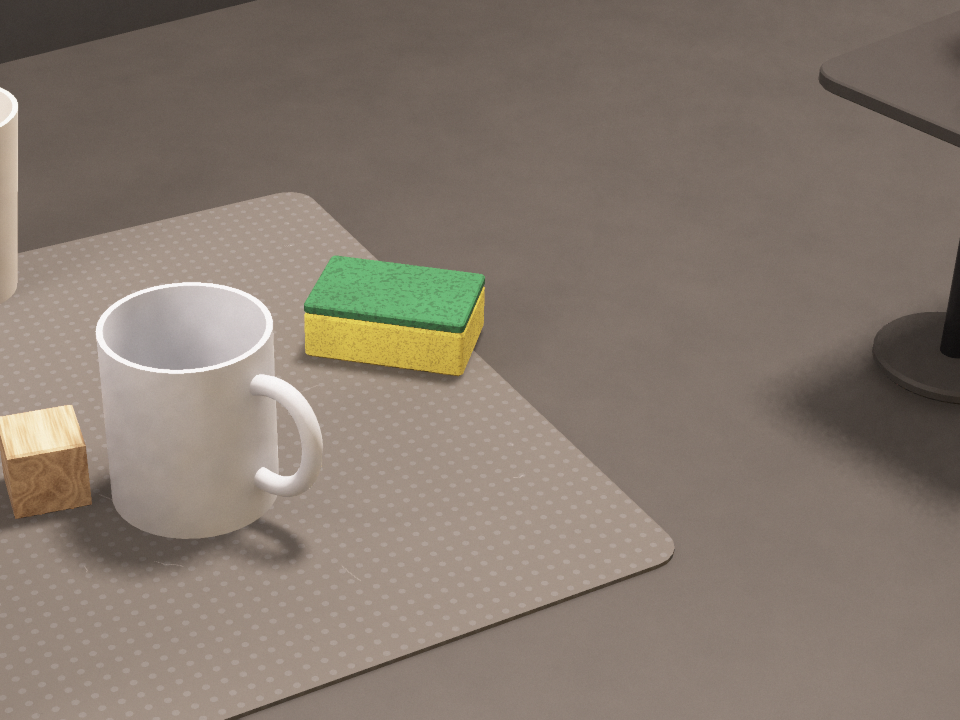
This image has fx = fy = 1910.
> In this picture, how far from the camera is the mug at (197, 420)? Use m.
0.89 meters.
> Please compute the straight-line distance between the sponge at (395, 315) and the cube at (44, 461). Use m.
0.22 meters.
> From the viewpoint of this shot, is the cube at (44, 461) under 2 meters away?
Yes.
